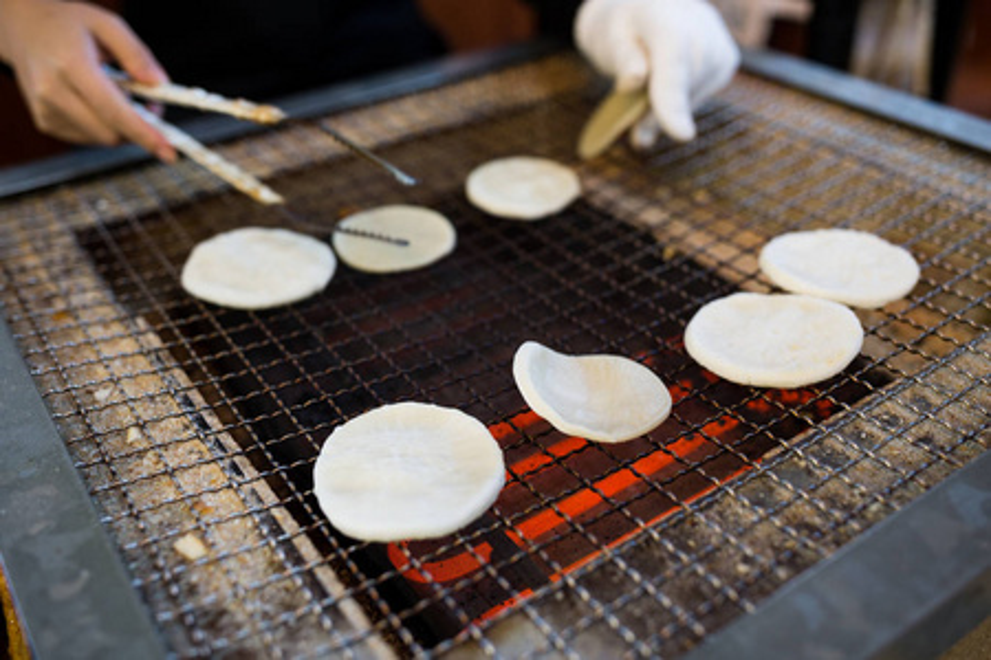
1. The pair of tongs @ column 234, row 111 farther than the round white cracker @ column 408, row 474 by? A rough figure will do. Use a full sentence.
Relative to the round white cracker @ column 408, row 474, the pair of tongs @ column 234, row 111 is further back by 14 centimeters.
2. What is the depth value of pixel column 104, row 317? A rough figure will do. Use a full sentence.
The estimated depth of pixel column 104, row 317 from the camera is 71 centimeters.
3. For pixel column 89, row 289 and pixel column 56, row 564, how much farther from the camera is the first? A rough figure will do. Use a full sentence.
Pixel column 89, row 289 is more remote from the camera than pixel column 56, row 564 by 18 centimeters.
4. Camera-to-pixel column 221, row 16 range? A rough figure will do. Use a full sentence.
In camera coordinates, pixel column 221, row 16 has a depth of 95 centimeters.
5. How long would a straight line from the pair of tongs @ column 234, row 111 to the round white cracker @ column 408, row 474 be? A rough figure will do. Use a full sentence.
distance from the pair of tongs @ column 234, row 111 to the round white cracker @ column 408, row 474 is roughly 26 centimeters
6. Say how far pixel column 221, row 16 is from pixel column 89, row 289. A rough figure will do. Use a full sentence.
Measured point to point, pixel column 221, row 16 and pixel column 89, row 289 are 31 centimeters apart.
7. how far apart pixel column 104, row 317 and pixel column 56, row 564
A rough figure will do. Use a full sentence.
The Euclidean distance from pixel column 104, row 317 to pixel column 56, row 564 measures 20 centimeters.
